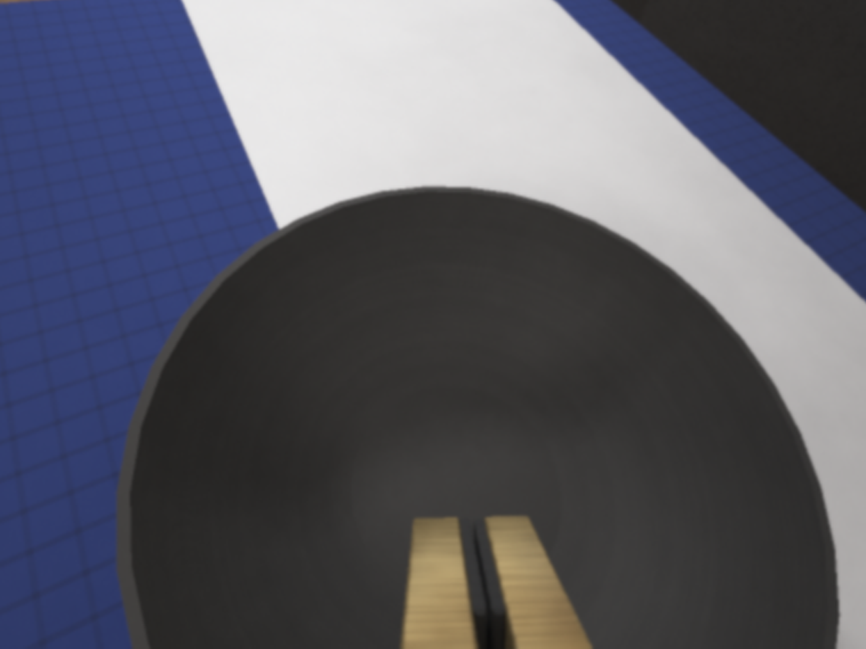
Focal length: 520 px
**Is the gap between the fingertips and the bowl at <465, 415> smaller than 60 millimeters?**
no

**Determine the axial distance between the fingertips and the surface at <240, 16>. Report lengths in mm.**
283

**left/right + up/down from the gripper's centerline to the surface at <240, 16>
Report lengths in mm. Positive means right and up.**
[-130, +211]

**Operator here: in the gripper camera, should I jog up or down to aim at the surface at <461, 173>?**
up

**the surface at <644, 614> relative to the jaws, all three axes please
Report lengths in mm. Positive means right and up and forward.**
[+62, -58, +57]

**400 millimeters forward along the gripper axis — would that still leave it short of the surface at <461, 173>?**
no

